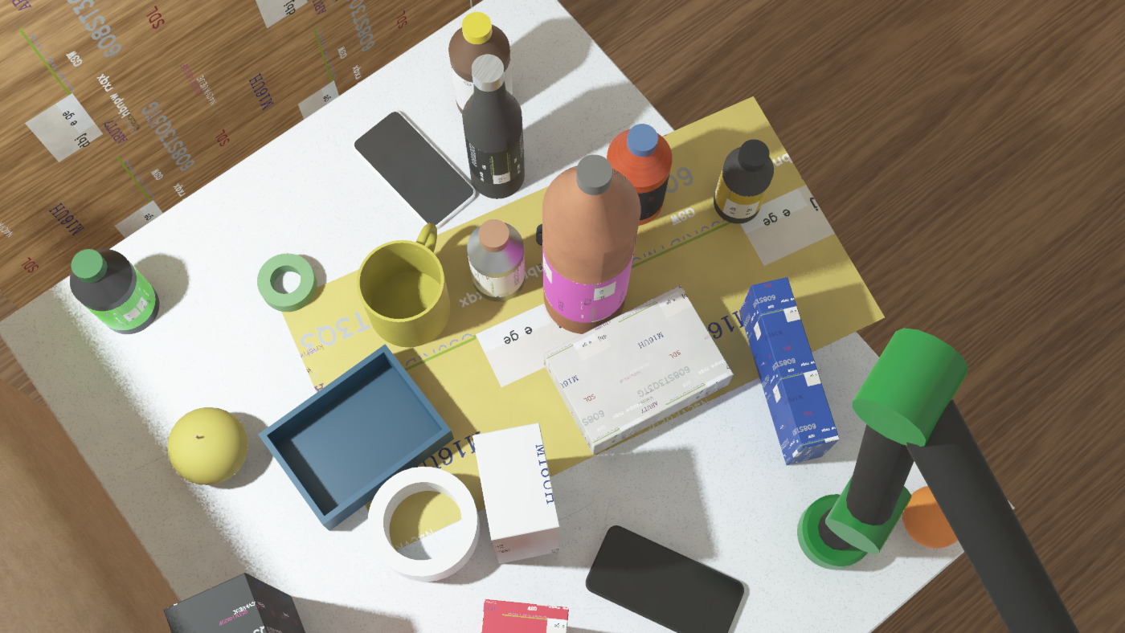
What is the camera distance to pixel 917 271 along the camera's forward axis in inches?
90.44

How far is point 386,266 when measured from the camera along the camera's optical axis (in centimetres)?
128.7

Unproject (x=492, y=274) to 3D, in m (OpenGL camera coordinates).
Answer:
(-0.071, 0.042, -1.235)

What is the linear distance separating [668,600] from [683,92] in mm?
1404

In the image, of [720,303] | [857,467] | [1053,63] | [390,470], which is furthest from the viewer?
[1053,63]

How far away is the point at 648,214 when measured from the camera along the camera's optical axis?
4.333 feet

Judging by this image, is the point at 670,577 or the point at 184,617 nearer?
the point at 184,617

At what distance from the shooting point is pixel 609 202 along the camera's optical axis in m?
1.05

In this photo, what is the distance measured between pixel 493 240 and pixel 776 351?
0.30 meters

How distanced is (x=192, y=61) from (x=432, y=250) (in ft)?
1.28

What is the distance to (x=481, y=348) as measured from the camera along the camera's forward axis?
129.8 cm

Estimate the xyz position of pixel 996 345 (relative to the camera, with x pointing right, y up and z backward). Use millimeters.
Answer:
(795, -52, -2253)

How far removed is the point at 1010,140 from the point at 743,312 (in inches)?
52.21

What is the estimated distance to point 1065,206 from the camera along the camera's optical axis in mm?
2342

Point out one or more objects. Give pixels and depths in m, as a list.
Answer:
- box (517, 492): 1.083 m

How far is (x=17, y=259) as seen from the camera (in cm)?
151.5

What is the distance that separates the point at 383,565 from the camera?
1226mm
